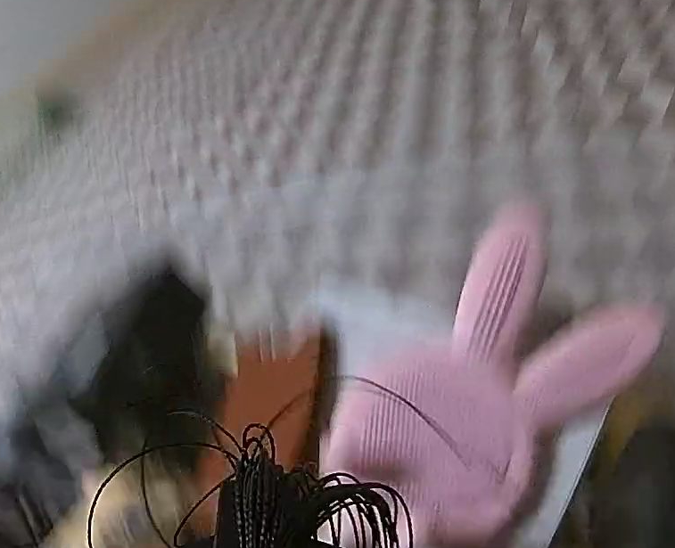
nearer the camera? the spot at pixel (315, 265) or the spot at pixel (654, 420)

the spot at pixel (654, 420)

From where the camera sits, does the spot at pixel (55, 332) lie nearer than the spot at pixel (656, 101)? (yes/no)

no

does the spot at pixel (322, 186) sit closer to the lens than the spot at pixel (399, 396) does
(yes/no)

no

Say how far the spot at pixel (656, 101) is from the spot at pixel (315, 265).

roughly 38.4cm

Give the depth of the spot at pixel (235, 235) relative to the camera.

roughly 57.7cm

